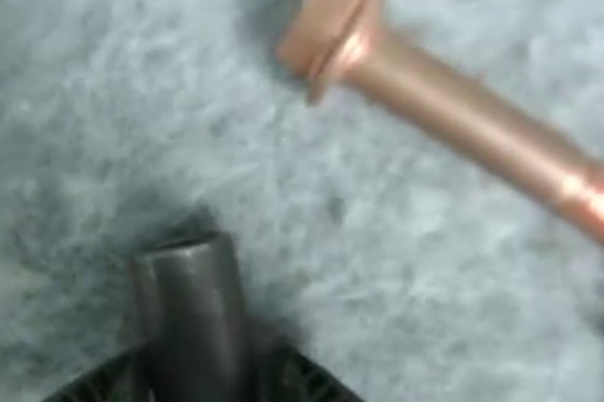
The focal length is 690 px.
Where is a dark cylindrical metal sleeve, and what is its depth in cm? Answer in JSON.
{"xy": [199, 356], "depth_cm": 10.6}
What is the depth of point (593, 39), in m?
0.099
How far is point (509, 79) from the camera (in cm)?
10.1
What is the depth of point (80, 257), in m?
0.118
